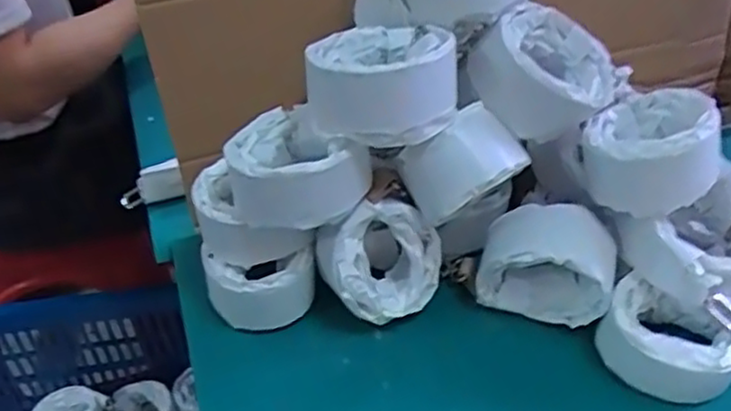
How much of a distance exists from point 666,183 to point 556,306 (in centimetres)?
12.9

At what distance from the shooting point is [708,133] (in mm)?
472

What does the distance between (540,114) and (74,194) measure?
2.235 feet

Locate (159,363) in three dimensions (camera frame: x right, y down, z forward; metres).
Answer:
(-0.340, 0.262, 1.132)

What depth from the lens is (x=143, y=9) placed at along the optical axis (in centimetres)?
55.6

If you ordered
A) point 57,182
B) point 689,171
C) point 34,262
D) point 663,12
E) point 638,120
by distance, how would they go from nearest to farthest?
point 689,171, point 638,120, point 663,12, point 57,182, point 34,262

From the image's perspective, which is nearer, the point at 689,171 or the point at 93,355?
the point at 689,171

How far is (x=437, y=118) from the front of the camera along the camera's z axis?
46.0cm

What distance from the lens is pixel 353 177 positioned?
0.474 meters

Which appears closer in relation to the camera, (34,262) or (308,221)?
(308,221)

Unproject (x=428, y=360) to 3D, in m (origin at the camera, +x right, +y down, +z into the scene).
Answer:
(0.049, 0.119, 0.530)

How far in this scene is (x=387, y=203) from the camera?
1.670 feet

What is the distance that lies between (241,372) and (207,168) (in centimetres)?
18.4

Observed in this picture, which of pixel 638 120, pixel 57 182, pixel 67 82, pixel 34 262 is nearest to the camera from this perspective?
pixel 638 120

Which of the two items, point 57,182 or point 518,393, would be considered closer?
point 518,393

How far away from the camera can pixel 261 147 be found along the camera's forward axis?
0.500 m

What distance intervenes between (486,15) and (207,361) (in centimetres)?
38.2

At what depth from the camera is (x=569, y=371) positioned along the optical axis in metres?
0.521

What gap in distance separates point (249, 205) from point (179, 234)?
190 mm

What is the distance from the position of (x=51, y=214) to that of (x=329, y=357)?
0.576m

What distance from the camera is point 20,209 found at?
3.051 ft

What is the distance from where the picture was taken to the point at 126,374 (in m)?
1.170

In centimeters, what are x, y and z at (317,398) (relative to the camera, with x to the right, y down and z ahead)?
(-3.7, 15.0, 53.0)
